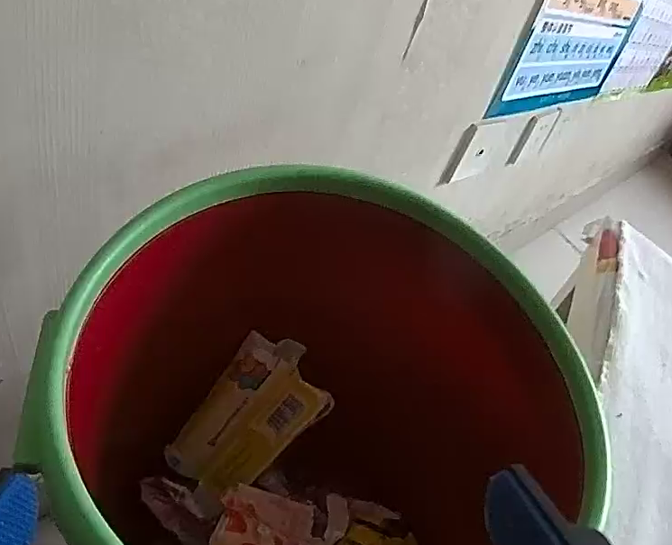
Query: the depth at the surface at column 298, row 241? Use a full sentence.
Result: The camera sees the surface at column 298, row 241 at a depth of 30.8 centimetres.
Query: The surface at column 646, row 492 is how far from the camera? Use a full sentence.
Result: The distance from the camera to the surface at column 646, row 492 is 24.8 centimetres.
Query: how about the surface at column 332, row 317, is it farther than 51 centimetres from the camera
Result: Nope
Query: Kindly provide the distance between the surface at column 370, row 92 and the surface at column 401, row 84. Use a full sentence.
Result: Measured in 3D, the distance from the surface at column 370, row 92 to the surface at column 401, row 84 is 3.9 centimetres.
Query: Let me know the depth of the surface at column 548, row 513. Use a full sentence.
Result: From the lens, the surface at column 548, row 513 is about 8.7 centimetres away.
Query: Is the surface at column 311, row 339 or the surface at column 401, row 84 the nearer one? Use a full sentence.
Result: Between the surface at column 311, row 339 and the surface at column 401, row 84, the one closer to the camera is the surface at column 311, row 339.
